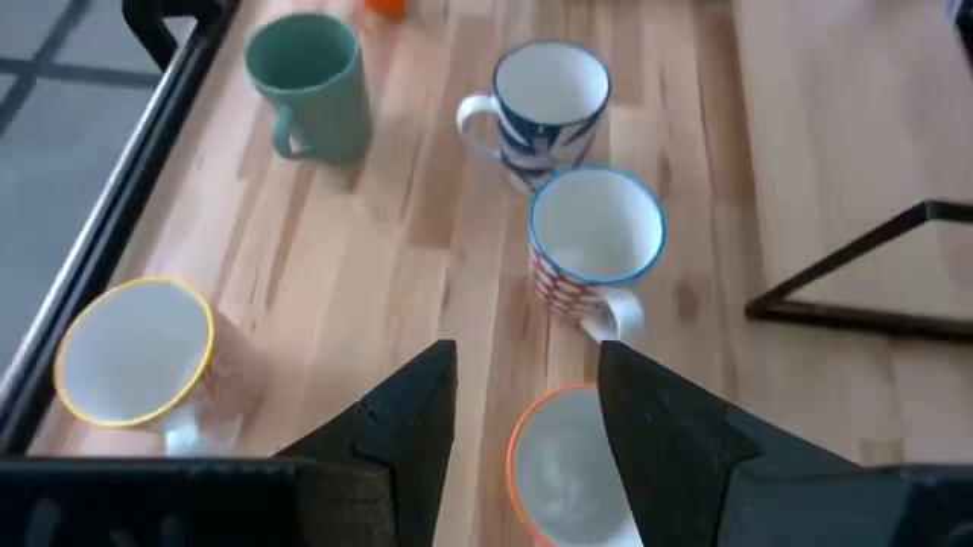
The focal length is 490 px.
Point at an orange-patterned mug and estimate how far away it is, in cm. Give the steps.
Pixel: (154, 365)
Edges: (137, 427), (191, 288)
Span in pixels = sqrt((191 - 137)^2 + (427 - 288)^2) = 149 px
Physical span: about 7.8 cm
Distance from the camera = focal length * physical span / span in pixels = 490 * 7.8 / 149 = 25.7 cm
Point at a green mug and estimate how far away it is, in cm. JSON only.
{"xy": [301, 55], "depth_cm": 41.8}
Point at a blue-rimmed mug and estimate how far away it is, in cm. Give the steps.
Pixel: (545, 104)
Edges: (495, 66), (587, 150)
Span in pixels = sqrt((587 - 495)^2 + (150 - 66)^2) = 125 px
Physical span: about 9.1 cm
Distance from the camera = focal length * physical span / span in pixels = 490 * 9.1 / 125 = 35.7 cm
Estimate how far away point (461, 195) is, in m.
0.44
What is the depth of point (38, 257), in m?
1.33
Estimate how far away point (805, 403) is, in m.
0.36
